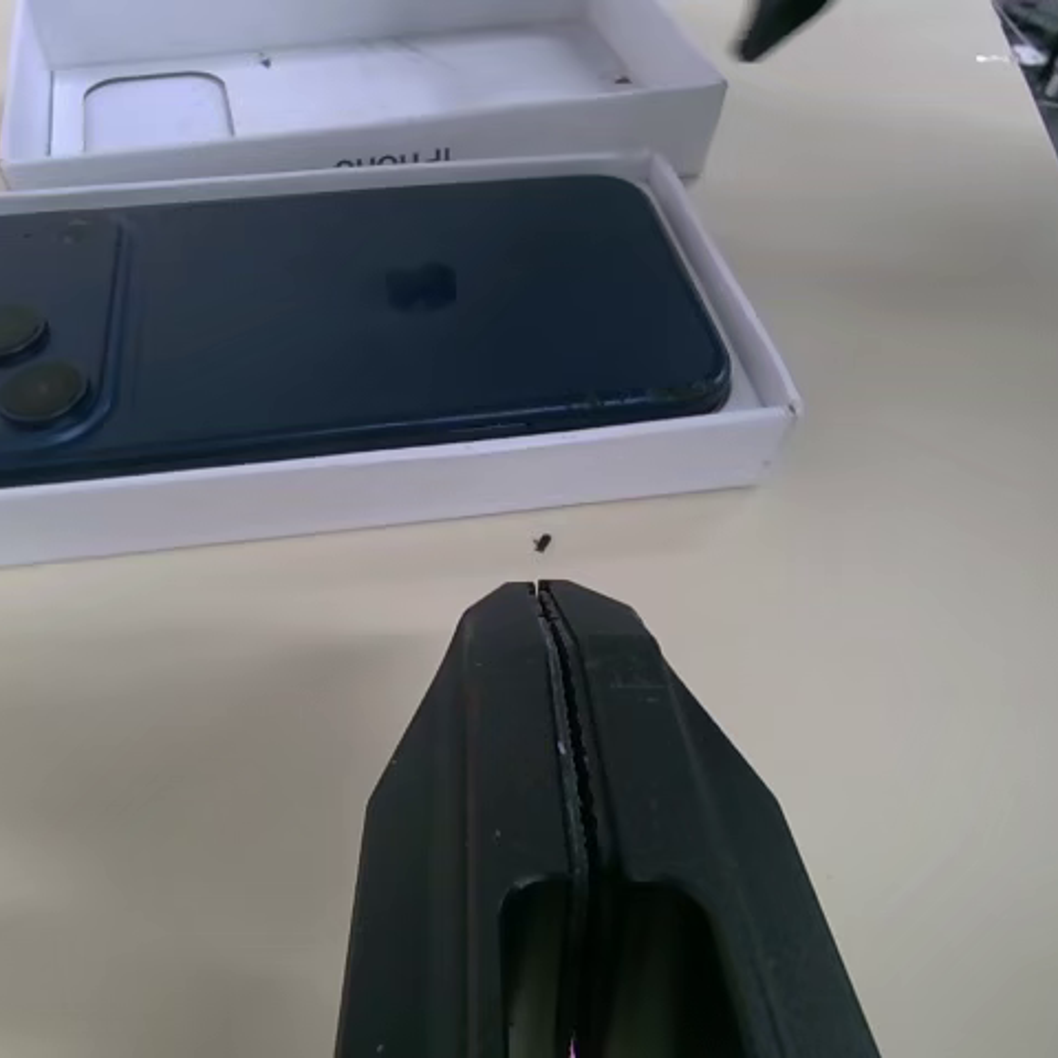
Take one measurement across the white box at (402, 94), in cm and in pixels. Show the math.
Physical size ≈ 18.8 cm
Endpoints: (7, 94), (724, 94)
Apparent size = 724 − 7 = 717 px
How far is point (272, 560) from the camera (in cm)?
15.7
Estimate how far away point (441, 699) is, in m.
0.077
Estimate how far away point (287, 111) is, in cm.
25.9
